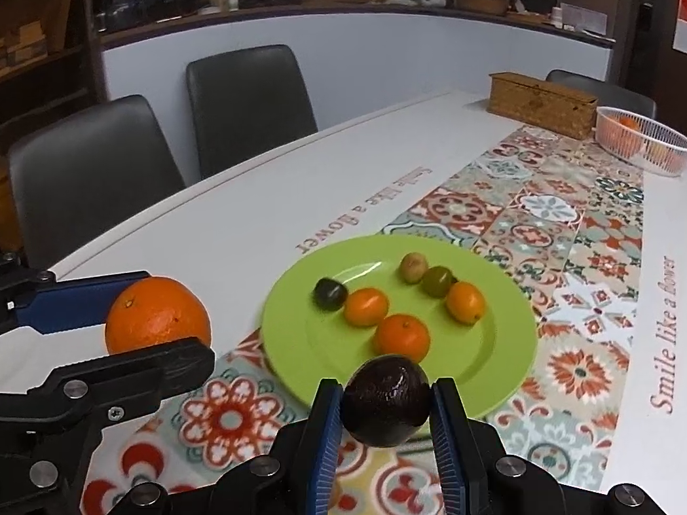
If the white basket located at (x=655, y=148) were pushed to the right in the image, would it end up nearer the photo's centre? No.
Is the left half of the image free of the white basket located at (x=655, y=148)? Yes.
